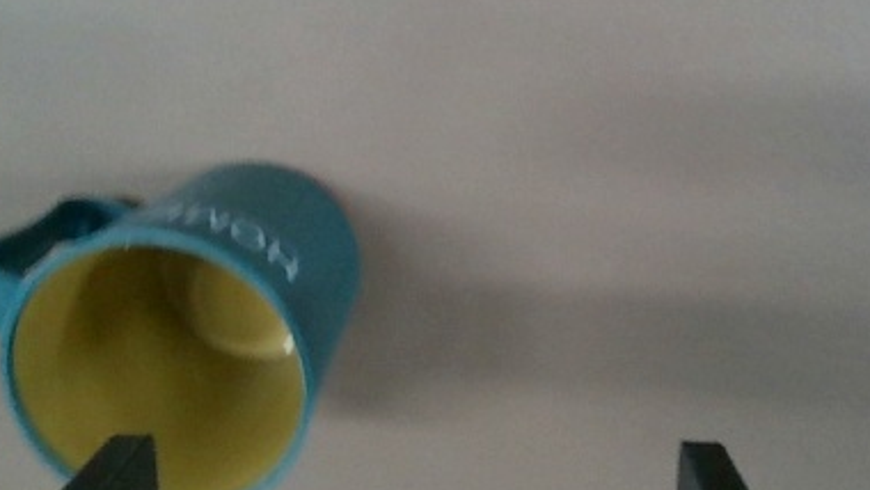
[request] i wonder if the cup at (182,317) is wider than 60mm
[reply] yep
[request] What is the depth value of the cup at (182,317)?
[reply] That's 326mm.
